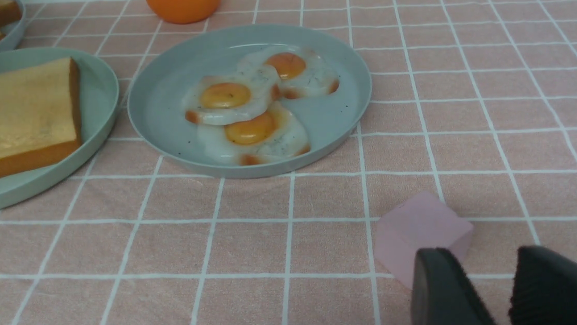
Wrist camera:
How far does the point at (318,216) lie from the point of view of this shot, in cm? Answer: 29.0cm
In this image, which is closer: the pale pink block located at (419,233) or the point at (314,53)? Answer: the pale pink block located at (419,233)
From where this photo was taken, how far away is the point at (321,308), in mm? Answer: 245mm
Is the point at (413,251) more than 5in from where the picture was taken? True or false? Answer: true
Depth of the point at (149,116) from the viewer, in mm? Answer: 359mm
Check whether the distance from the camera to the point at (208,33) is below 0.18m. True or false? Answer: false
